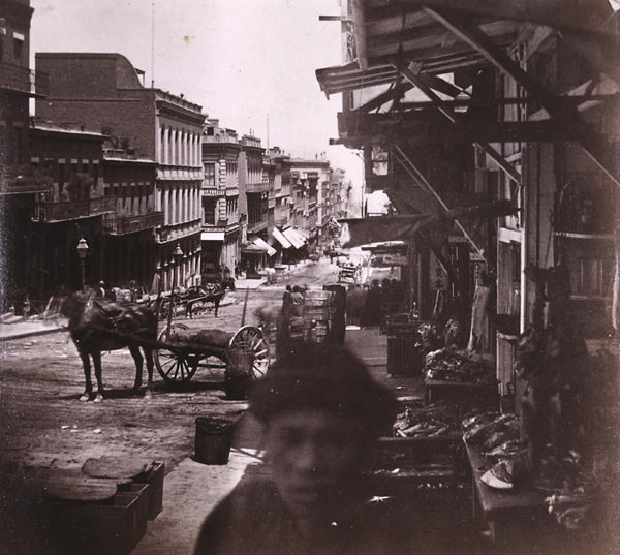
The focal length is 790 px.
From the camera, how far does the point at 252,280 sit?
1241 inches

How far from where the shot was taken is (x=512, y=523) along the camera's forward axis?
21.7ft

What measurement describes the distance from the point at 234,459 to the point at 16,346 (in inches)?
118

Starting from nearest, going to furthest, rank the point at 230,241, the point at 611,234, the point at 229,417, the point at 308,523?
the point at 611,234, the point at 308,523, the point at 229,417, the point at 230,241

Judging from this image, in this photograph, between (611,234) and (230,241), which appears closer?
(611,234)

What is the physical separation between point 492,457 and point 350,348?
10991 mm

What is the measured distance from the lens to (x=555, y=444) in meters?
6.85

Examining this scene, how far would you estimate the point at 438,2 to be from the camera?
604cm

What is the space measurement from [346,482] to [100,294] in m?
4.83

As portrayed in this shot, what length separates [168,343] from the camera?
1216 cm

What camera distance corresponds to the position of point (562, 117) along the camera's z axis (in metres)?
6.15

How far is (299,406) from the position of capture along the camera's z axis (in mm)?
12547

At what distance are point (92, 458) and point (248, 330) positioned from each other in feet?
16.5

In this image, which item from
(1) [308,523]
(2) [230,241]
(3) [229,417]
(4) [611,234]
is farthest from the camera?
(2) [230,241]

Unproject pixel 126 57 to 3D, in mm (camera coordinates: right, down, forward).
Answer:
(-2022, -2427, 8688)

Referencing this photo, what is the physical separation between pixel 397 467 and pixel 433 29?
5191 millimetres

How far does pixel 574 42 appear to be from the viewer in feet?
19.9

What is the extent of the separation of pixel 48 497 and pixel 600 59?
6.13 m

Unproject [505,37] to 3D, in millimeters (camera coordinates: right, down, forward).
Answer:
(2359, -2888, 9492)

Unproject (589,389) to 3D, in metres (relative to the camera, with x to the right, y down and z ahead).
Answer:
(2.36, 0.94, 6.65)

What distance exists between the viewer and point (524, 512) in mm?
6586

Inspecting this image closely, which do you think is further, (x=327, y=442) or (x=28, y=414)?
(x=327, y=442)

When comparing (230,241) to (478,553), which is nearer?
(478,553)
